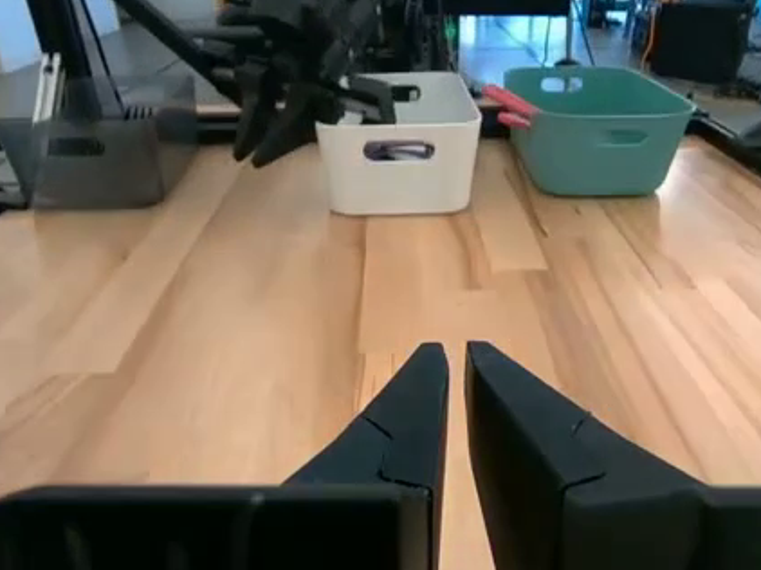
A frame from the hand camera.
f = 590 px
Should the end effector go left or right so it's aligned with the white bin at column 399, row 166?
left

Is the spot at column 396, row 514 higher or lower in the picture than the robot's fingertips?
lower

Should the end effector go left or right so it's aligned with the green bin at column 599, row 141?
right

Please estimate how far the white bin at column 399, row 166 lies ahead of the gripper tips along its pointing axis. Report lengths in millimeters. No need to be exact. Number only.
375

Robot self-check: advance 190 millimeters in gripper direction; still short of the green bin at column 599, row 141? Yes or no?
yes

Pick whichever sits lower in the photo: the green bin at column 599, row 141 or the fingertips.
the fingertips

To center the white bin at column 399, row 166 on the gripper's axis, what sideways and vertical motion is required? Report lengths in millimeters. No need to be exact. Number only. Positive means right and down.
[-16, 39]

